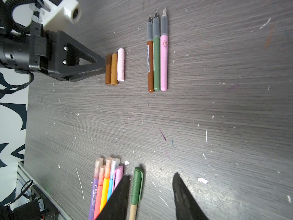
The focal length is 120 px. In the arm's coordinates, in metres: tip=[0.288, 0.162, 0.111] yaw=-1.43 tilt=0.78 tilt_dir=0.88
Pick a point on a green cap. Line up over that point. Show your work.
Green cap: pixel (137, 182)
Going straight down, the gripper lands at: (189, 153)
Error right in the image ≈ -0.087 m
Error up in the image ≈ -0.054 m
Image right, in the arm's axes = (cos(yaw), sin(yaw)) = (cos(-1.43), sin(-1.43)) = (0.140, -0.990)
Image up, in the arm's axes = (-sin(yaw), cos(yaw)) = (0.990, 0.140)
Move = error right × image right + error up × image up = -0.087 × (0.140, -0.990) + (-0.054) × (0.990, 0.140) = (-0.066, 0.079) m
Goal = tip + move = (0.288, 0.162) + (-0.066, 0.079) = (0.222, 0.241) m
Distance to move = √((-0.066)² + 0.079²) = 0.103 m
Lined up to begin with (within 0.02 m)? 0.103 ≥ 0.02, so no
